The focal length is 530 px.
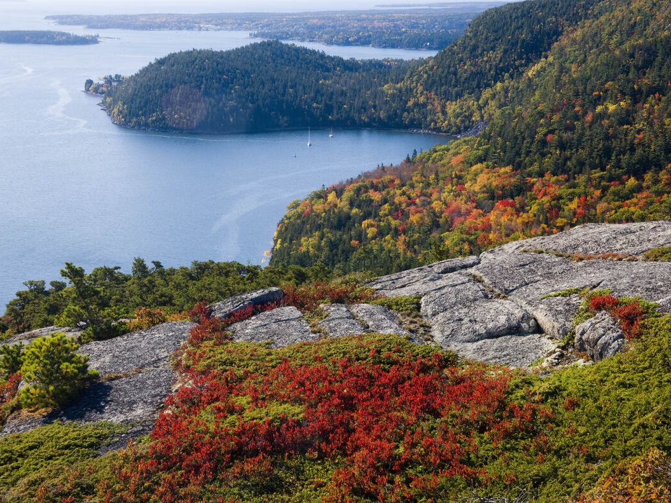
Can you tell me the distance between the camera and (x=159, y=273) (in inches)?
3021

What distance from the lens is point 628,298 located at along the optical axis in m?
24.4

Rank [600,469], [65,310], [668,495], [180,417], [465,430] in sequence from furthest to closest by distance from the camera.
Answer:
1. [65,310]
2. [180,417]
3. [465,430]
4. [600,469]
5. [668,495]

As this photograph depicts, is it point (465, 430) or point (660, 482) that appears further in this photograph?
point (465, 430)

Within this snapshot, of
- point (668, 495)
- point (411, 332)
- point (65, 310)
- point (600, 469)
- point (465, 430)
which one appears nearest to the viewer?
point (668, 495)

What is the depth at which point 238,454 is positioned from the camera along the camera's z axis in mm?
19331

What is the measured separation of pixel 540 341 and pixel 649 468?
13.0 metres

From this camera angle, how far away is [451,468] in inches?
663

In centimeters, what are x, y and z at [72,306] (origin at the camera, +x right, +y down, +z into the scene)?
(-1818, 383, 3688)

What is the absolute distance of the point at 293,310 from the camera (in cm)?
3507

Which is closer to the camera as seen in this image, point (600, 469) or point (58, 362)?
point (600, 469)

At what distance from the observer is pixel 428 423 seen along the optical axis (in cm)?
1937

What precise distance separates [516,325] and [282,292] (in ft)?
54.7

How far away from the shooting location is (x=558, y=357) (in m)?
24.0

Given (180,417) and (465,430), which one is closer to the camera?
(465,430)

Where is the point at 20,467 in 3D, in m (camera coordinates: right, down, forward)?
(-11.81, 8.10, 20.07)

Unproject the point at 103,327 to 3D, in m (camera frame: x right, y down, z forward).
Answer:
(-15.57, 5.15, 35.91)

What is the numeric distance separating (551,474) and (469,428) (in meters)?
3.59

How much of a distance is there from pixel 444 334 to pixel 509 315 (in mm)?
3703

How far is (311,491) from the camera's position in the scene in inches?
676

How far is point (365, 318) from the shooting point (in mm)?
32133

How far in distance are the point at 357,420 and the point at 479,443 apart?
15.4 feet

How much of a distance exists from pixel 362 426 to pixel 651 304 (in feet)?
45.5
